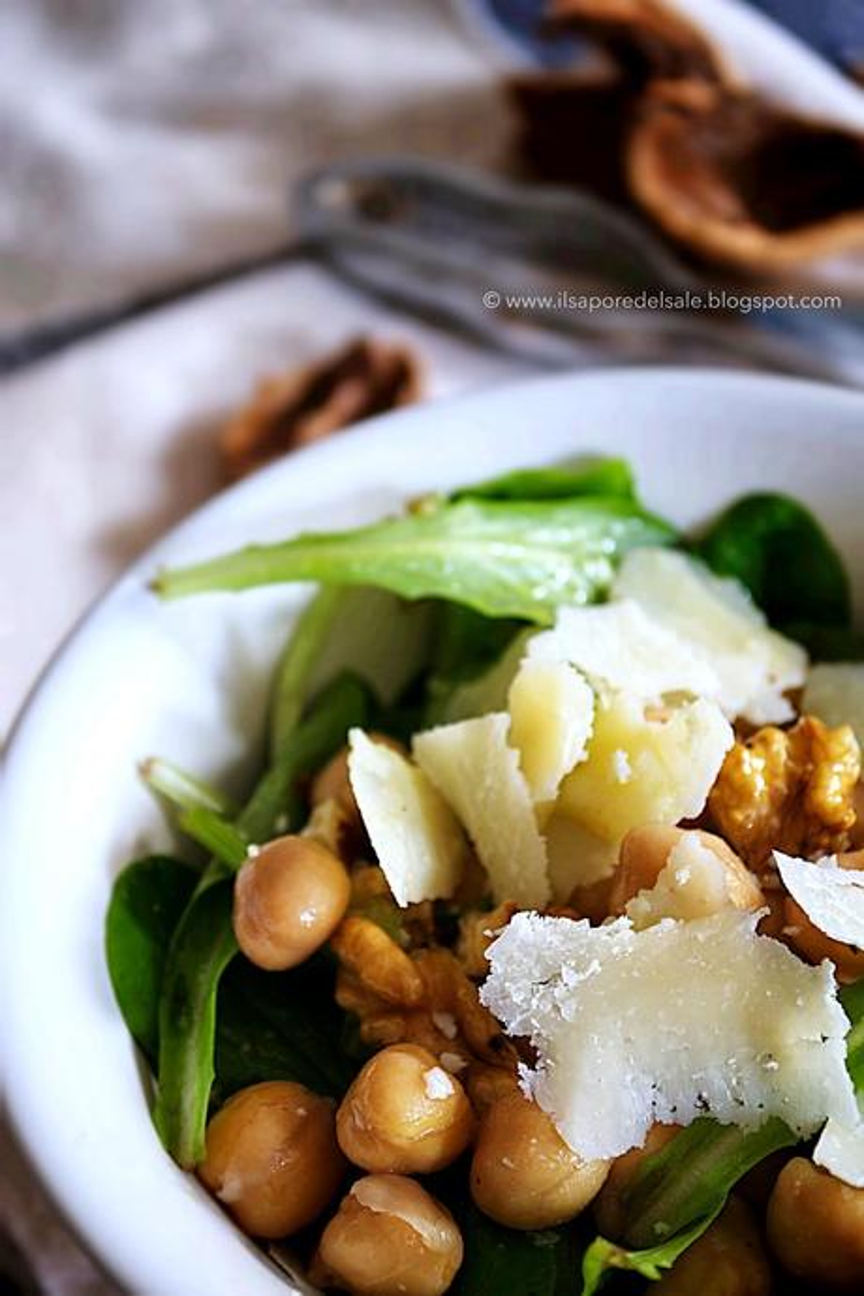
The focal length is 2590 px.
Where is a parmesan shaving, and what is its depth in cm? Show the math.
Location: (669, 1026)
Edge pixels: (481, 996), (842, 1056)
Span in the image = √((842 - 481)² + (1056 - 996)²) = 366 px
Real span ≈ 2.9 cm
Distance = focal length × real span / span in the image = 2590 × 2.9 / 366 = 20.5 cm
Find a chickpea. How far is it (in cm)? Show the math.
Location: (273, 1157)
Edge pixels: (267, 1236), (278, 1080)
Span in the image = √((278 - 267)² + (1236 - 1080)²) = 156 px
Real span ≈ 1.3 cm
Distance = focal length × real span / span in the image = 2590 × 1.3 / 156 = 21.6 cm
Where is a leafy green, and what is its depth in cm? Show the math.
Location: (455, 556)
Edge pixels: (158, 575), (673, 538)
Span in the image = √((673 - 158)² + (575 - 538)²) = 516 px
Real span ≈ 4.9 cm
Distance = focal length × real span / span in the image = 2590 × 4.9 / 516 = 24.6 cm
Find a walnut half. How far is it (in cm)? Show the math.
Location: (320, 402)
Edge pixels: (222, 449), (414, 355)
Span in the image = √((414 - 222)² + (449 - 355)²) = 214 px
Real span ≈ 2.7 cm
Distance = focal length × real span / span in the image = 2590 × 2.7 / 214 = 32.7 cm
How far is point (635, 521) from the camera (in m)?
0.26
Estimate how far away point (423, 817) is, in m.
0.23
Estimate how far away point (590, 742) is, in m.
0.23
